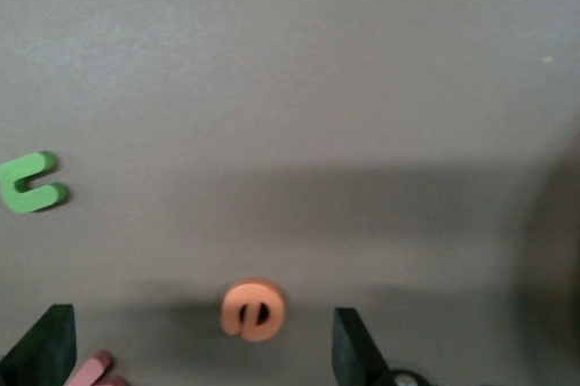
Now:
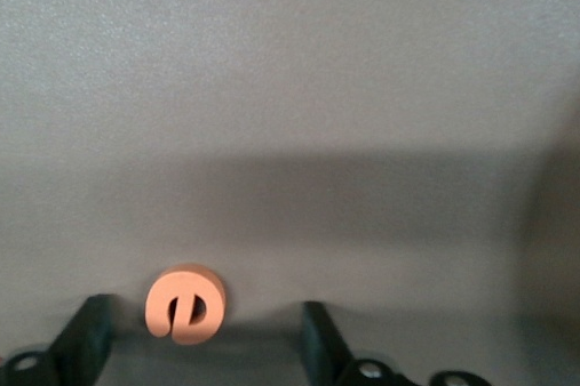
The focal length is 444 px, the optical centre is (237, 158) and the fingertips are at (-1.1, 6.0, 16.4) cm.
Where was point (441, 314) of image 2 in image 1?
[454, 311]
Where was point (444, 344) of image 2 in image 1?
[457, 337]
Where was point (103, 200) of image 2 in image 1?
[182, 218]
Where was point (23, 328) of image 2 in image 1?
[134, 328]
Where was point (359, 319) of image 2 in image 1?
[389, 316]
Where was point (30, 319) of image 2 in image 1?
[137, 321]
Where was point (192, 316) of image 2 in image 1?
[259, 318]
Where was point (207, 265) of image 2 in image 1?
[269, 277]
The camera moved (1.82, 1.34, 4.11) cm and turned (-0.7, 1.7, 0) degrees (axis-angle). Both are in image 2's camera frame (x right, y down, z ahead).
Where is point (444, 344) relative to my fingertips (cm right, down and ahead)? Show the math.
Same point in image 1: (457, 337)
Lens distortion: small, but there's too little parallax to triangulate reliably
Depth ~ 14.6 cm
Right of the camera = (x - centre x) * depth / focal length = (444 - 237) * 14.6 / 444 = 6.8 cm
Down from the camera = (y - centre y) * depth / focal length = (344 - 158) * 14.6 / 444 = 6.1 cm
From the fingertips = (right, down, depth) - fingertips = (6.8, 6.1, 14.6) - (-1.1, 6.0, 16.4) = (7.9, 0.1, -1.8) cm
Between the fingers? no
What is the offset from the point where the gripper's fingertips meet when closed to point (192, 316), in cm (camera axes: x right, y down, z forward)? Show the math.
Same point in image 1: (259, 318)
Lens distortion: small
With the camera's turn undone = (259, 318) rotated by (0.7, -1.7, 0) degrees = (246, 312)
Parallax in x = 246 - 192 = 54 px
Pixels from centre = 246 - 237 = 9 px
Depth = (focal length * move right - pixels from centre * move ahead) / parallax = (444 * 1.82 - 9 * 4.11) / 54 = (808.08 - 36.99) / 54 = 771.09 / 54 = 14.3 cm
Right of the camera = (x - centre x) * depth / focal length = (192 - 237) * 14.3 / 444 = -1.4 cm
Down from the camera = (y - centre y) * depth / focal length = (316 - 158) * 14.3 / 444 = 5.1 cm
From the fingertips = (right, down, depth) - fingertips = (-1.4, 5.1, 14.3) - (-1.1, 6.0, 16.4) = (-0.3, -0.9, -2.1) cm
Between the fingers? maybe
